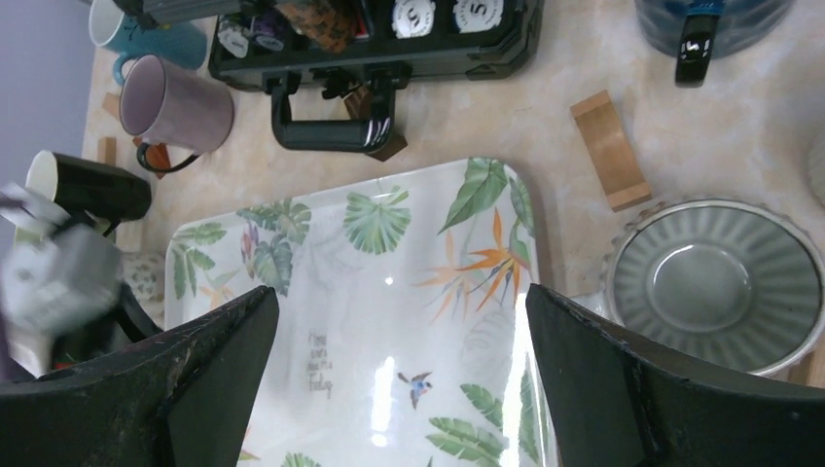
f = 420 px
> How does the mug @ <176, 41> compare with the wooden block @ <626, 187> in distance from the camera? Answer farther or closer.
farther
> Seen from the wrist camera, is moving the mug toward the tray @ <393, 257> a move to the right or to the left?
right
> Given that the mug won't move, must the wooden block @ <626, 187> go left or right to reach it?
left
> On the screen, which way vertically is the wooden block @ <626, 187> from the mug? Up or down?
down
